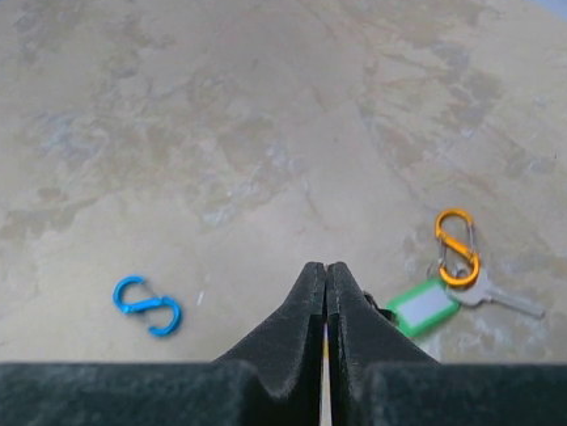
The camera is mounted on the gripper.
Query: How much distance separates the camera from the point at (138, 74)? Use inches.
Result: Approximately 17 in
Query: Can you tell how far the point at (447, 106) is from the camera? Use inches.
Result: Approximately 14 in
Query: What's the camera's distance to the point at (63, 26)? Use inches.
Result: Approximately 20 in
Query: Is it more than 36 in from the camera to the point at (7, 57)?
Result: No
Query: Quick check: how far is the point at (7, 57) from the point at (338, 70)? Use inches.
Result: Approximately 12 in
